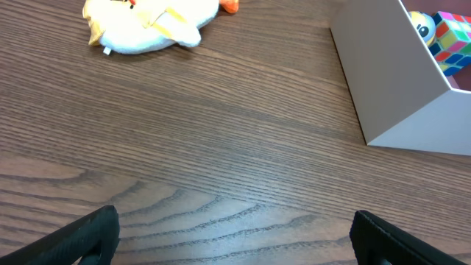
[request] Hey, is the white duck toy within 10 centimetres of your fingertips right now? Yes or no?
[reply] No
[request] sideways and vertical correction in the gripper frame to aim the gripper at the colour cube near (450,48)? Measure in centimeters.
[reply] Right: 27.2 centimetres, then up: 3.7 centimetres
